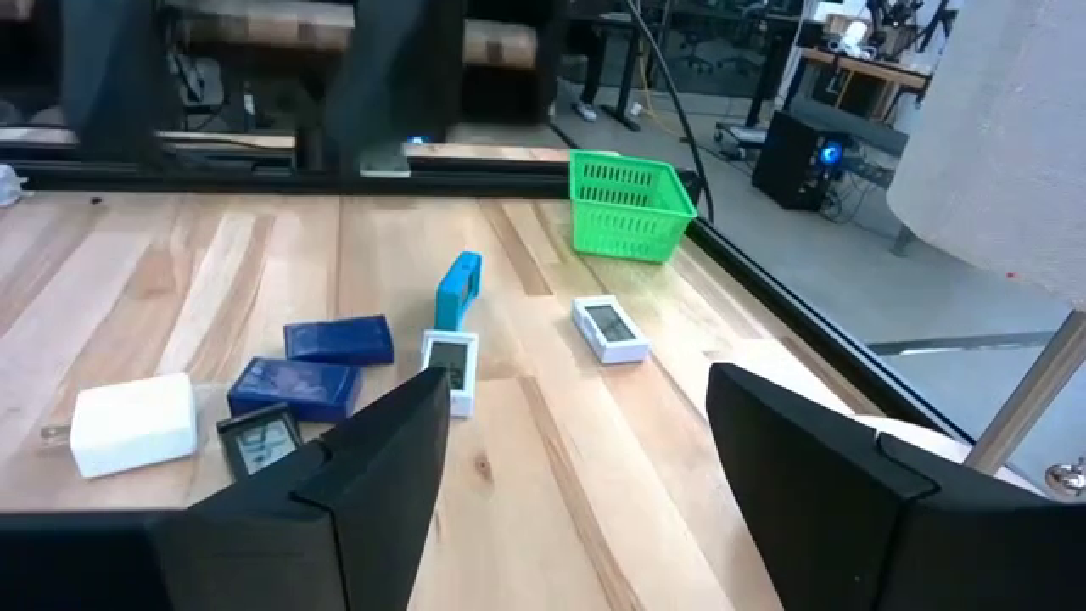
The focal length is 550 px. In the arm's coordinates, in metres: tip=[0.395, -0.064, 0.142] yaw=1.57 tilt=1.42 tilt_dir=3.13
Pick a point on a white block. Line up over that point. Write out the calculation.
White block: at (138, 423)
Going straight down, the gripper lands: below the picture
Gap right in the picture: about -0.184 m
Gap up in the picture: about 0.104 m
Picture right, in the arm's axes = (cos(yaw), sin(yaw)) = (cos(1.57), sin(1.57)) = (0.001, 1.000)
Picture up, in the arm's axes = (-sin(yaw), cos(yaw)) = (-1.000, 0.001)
Move = gap right * picture right + gap up * picture up = -0.184 * (0.001, 1.000) + 0.104 * (-1.000, 0.001) = (-0.104, -0.184) m
New position = tip + move = (0.395, -0.064) + (-0.104, -0.184) = (0.291, -0.248) m
Length of the move = sqrt((-0.104)^2 + (-0.184)^2) = 0.211 m
Lined up to begin with (within 0.02 m)? 0.211 >= 0.02, so no
